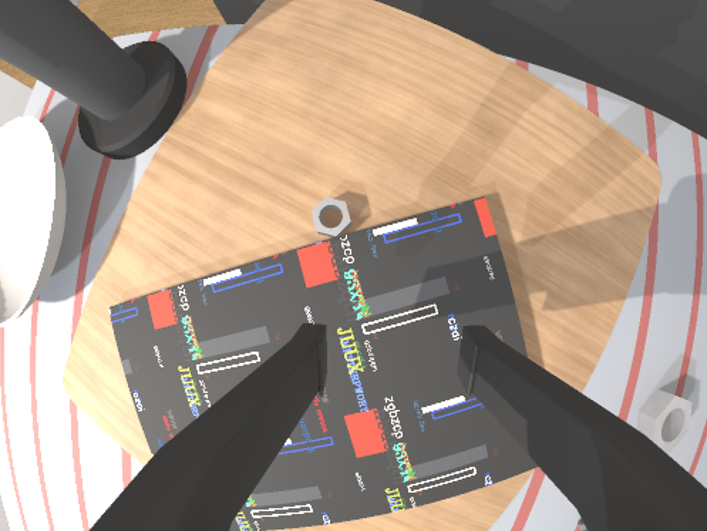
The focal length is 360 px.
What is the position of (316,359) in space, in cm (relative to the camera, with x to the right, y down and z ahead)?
(-1.3, 3.3, 12.6)

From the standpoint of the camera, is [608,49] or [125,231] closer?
[125,231]

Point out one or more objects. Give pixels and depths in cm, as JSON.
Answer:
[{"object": "bowl", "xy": [23, 215], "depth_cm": 21.7}, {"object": "nut", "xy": [323, 209], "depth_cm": 19.7}, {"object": "book", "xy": [379, 365], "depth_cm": 18.6}]

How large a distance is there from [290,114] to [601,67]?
0.597m

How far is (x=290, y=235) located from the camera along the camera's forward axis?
20.3 centimetres

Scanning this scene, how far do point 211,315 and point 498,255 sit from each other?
162mm

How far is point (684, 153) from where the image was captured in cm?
19.0

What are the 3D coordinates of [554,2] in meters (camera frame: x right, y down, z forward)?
(0.289, -0.379, 0.371)

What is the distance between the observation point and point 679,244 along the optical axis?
18.7cm

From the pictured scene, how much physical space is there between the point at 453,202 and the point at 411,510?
189 mm

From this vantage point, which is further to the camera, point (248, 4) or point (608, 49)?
point (248, 4)

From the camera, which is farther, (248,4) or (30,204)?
(248,4)

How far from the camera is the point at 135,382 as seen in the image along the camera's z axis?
0.195m

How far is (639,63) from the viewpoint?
41.2cm

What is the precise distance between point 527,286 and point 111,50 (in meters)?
0.282

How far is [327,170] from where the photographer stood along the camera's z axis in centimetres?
20.4

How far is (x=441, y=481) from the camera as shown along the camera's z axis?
0.180 meters

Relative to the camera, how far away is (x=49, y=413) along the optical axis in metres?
0.210
